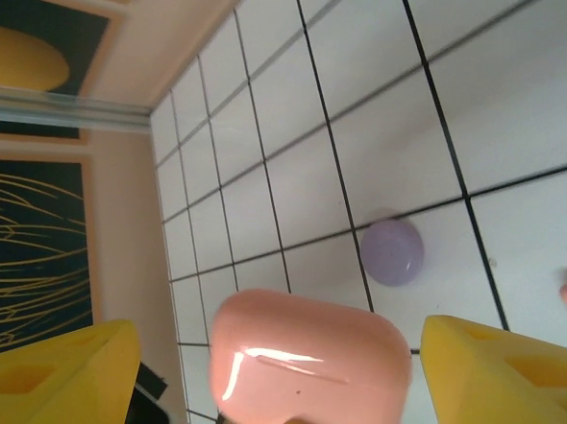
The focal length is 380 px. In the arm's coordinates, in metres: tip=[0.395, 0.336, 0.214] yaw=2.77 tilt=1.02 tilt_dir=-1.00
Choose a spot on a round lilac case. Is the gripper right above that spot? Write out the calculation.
Round lilac case: pixel (392, 250)
Spot straight below the gripper: (322, 326)
Offset right in the picture ≈ -0.095 m (as if seen from straight overhead; perspective puts the point's pixel right of the landing spot)
Offset up in the picture ≈ 0.005 m
Picture right, in the arm's axes = (cos(yaw), sin(yaw)) = (cos(2.77), sin(2.77)) = (-0.932, 0.363)
Picture up, in the arm's axes = (-sin(yaw), cos(yaw)) = (-0.363, -0.932)
Move = offset right · picture right + offset up · picture up = -0.095 · (-0.932, 0.363) + 0.005 · (-0.363, -0.932) = (0.087, -0.039) m
New position = tip + move = (0.395, 0.336) + (0.087, -0.039) = (0.482, 0.297) m
Length of the move = √(0.087² + (-0.039)²) = 0.095 m
Lined up (within 0.02 m)? 0.095 ≥ 0.02, so no
